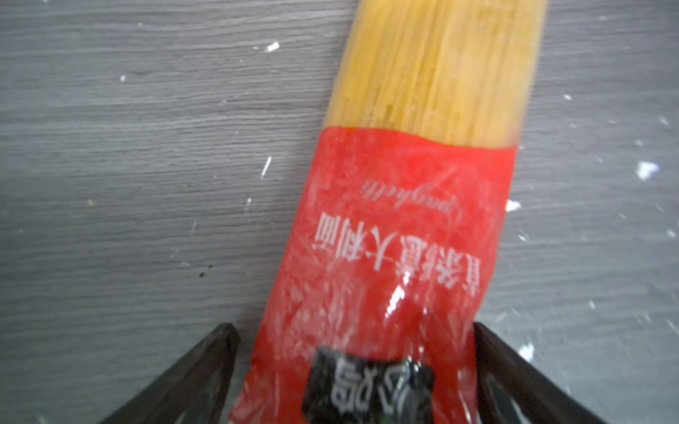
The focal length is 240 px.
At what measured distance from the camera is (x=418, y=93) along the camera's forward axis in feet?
0.274

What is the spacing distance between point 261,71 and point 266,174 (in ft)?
0.155

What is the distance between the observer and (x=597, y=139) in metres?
0.117

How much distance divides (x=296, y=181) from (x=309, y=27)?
0.240ft

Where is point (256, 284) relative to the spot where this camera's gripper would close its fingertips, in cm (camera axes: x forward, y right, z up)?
(0.4, -3.7, 1.9)

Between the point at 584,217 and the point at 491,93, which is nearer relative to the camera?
the point at 491,93

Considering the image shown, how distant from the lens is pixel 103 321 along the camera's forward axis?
0.095 m

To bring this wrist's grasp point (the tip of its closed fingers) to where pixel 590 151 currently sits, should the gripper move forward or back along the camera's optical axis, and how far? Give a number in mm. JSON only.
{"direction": "forward", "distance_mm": 21}

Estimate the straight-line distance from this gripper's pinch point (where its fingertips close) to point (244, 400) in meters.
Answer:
0.039

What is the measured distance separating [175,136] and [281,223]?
61mm

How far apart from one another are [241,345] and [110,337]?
2.03 inches

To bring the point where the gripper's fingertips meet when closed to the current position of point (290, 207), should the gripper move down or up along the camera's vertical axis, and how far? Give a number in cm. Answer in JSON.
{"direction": "up", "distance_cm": 4.9}

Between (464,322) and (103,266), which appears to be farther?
(103,266)

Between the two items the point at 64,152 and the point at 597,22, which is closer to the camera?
the point at 64,152

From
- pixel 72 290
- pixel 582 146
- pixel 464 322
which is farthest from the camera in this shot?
pixel 582 146

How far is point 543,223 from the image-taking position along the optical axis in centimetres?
10.9

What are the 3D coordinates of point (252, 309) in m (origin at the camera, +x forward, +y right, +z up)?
(0.098, -0.038, -0.041)

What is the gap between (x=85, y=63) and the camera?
11.0 cm

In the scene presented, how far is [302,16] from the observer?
11.8 centimetres

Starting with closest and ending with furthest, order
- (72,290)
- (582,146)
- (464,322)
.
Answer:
(464,322) < (72,290) < (582,146)

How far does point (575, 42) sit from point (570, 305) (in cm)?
12.5

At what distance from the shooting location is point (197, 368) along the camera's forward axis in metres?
0.066

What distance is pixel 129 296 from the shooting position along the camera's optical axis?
97mm

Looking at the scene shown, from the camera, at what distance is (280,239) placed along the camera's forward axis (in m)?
0.103

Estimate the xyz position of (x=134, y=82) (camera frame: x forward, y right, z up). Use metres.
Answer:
(0.109, -0.097, 0.053)

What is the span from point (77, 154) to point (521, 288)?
202 mm

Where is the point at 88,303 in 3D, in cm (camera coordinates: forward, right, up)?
(9.5, -10.3, -3.7)
